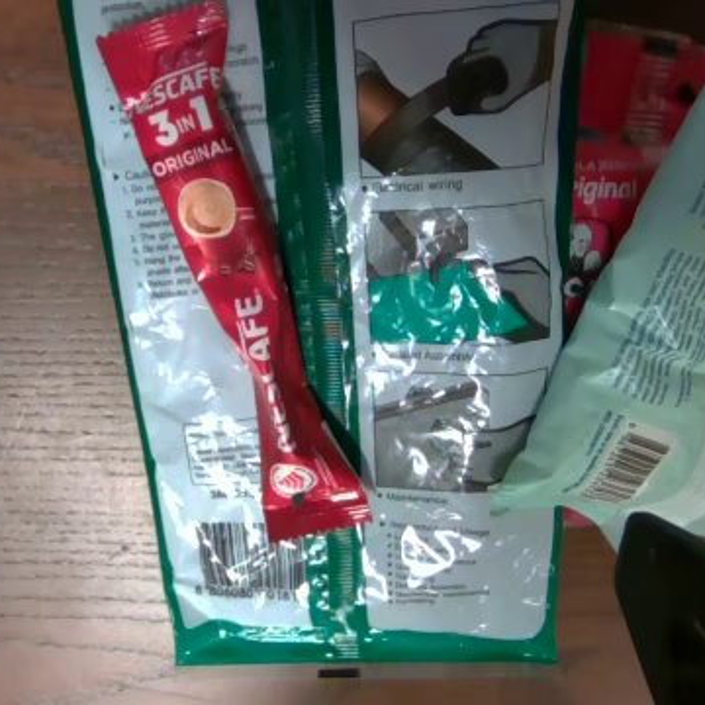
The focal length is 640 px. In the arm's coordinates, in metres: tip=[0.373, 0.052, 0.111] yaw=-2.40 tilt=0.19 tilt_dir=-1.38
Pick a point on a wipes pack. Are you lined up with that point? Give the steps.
Wipes pack: at (698, 371)
Where the gripper would land: (249, 387)
Gap right in the picture ≈ 0.116 m
Gap up in the picture ≈ 0.011 m
Picture right, in the arm's axes = (cos(yaw), sin(yaw)) = (cos(-2.40), sin(-2.40)) = (-0.737, -0.675)
Picture up, in the arm's axes = (-sin(yaw), cos(yaw)) = (0.675, -0.737)
Move = gap right × picture right + gap up × picture up = 0.116 × (-0.737, -0.675) + 0.011 × (0.675, -0.737) = (-0.078, -0.086) m
Goal = tip + move = (0.373, 0.052) + (-0.078, -0.086) = (0.295, -0.034) m
Length of the move = √((-0.078)² + (-0.086)²) = 0.116 m
Lined up (within 0.02 m)? 0.116 ≥ 0.02, so no
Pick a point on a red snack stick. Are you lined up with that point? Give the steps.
Red snack stick: at (165, 51)
Where the gripper would land: (249, 387)
Gap right in the picture ≈ -0.020 m
Gap up in the picture ≈ 0.089 m
Picture right, in the arm's axes = (cos(yaw), sin(yaw)) = (cos(-2.40), sin(-2.40)) = (-0.737, -0.675)
Picture up, in the arm's axes = (-sin(yaw), cos(yaw)) = (0.675, -0.737)
Move = gap right × picture right + gap up × picture up = -0.020 × (-0.737, -0.675) + 0.089 × (0.675, -0.737) = (0.075, -0.052) m
Goal = tip + move = (0.373, 0.052) + (0.075, -0.052) = (0.448, 0.000) m
Length of the move = √(0.075² + (-0.052)²) = 0.091 m
Lined up (within 0.02 m)? 0.091 ≥ 0.02, so no
